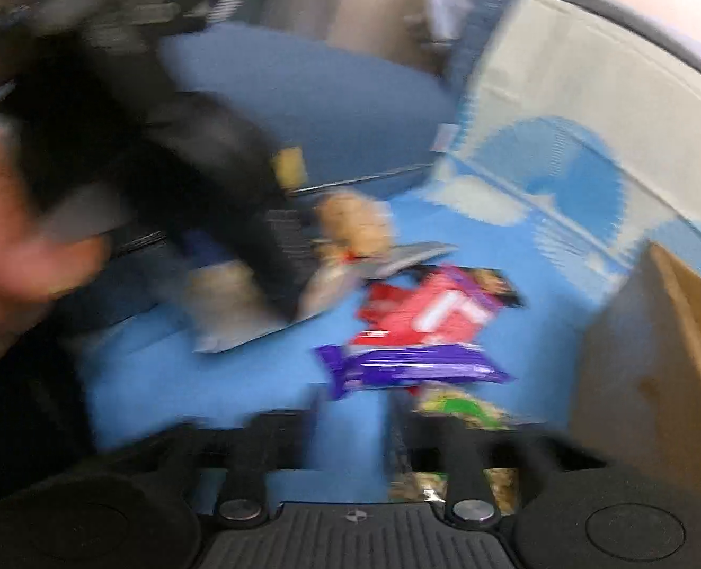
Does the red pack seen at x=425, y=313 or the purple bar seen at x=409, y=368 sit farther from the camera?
That would be the red pack.
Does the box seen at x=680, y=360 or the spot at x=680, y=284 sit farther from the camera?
That would be the spot at x=680, y=284.
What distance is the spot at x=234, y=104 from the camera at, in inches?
Somewhere near 9.1 inches.
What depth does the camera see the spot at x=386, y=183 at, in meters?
Close to 0.500 meters.
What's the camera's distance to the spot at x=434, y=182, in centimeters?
The depth is 60.6 centimeters.
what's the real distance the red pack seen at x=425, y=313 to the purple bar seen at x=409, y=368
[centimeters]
Best guess: 6.9 centimeters.
